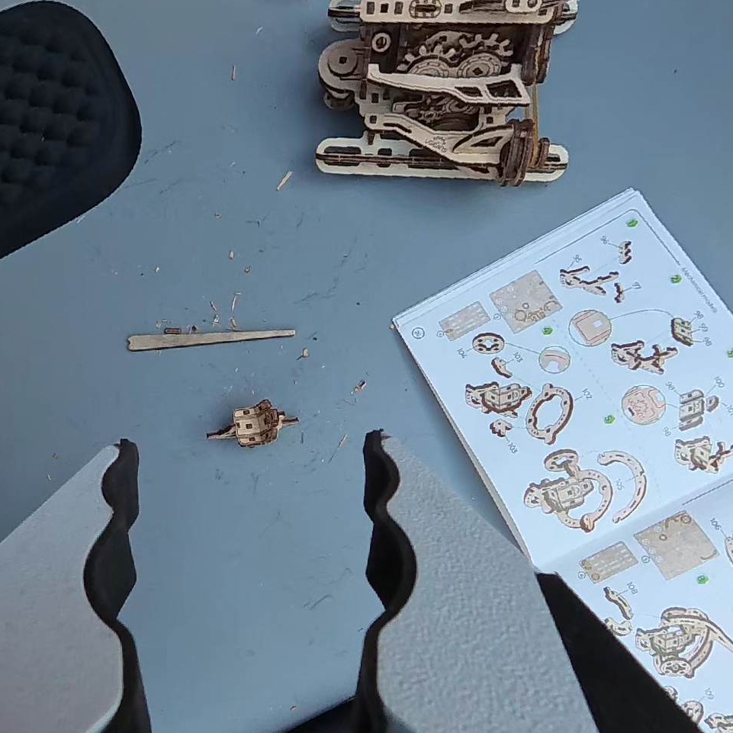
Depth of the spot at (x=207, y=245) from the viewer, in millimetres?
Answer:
Roughly 364 millimetres.
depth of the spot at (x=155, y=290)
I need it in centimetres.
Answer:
Somewhere near 35.6 centimetres.
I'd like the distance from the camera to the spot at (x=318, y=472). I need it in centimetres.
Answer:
It's roughly 33.3 centimetres from the lens.
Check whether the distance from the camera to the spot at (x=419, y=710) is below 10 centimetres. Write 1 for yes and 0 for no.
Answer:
1
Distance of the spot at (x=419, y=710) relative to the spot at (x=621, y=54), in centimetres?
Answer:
It's about 40.5 centimetres.
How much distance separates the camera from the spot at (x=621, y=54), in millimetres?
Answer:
It's roughly 400 millimetres from the lens.
